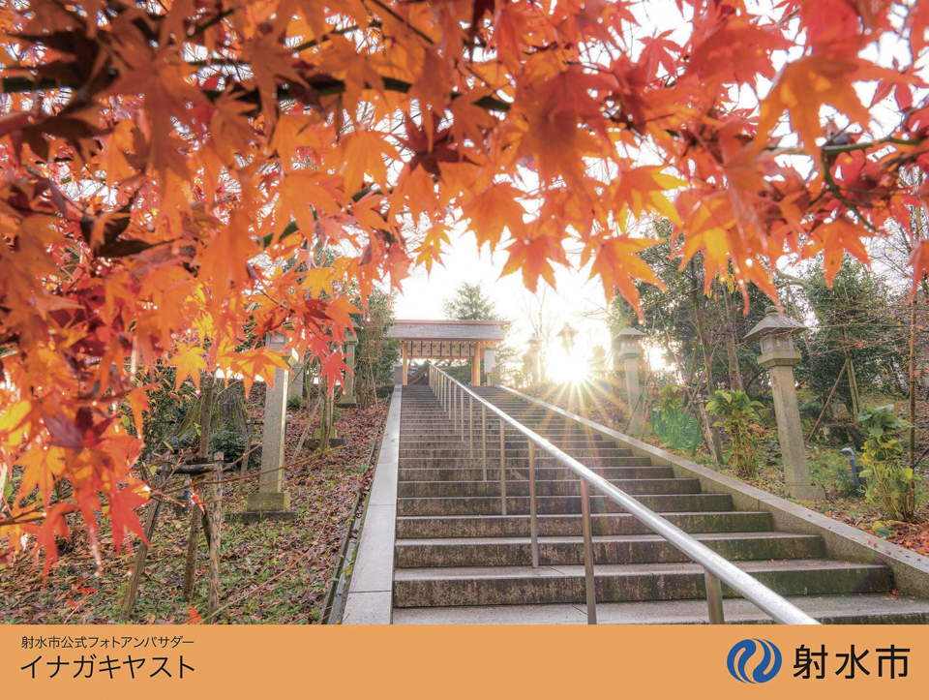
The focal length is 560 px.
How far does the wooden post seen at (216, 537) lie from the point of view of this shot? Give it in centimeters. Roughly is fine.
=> Roughly 364 cm from the viewpoint.
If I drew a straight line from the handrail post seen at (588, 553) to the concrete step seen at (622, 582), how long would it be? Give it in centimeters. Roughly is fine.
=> Best guess: 83 cm.
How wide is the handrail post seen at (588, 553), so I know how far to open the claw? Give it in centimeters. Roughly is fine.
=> Somewhere near 4 cm.
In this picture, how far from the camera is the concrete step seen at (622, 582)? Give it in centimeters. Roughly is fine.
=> I'd say 335 cm.
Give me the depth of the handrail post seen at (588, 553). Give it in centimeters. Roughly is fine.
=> Depth: 271 cm.
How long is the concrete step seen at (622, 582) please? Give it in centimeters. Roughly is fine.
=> It's 297 cm long.
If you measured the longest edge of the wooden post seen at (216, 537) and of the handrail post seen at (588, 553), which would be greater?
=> The wooden post, in real size.
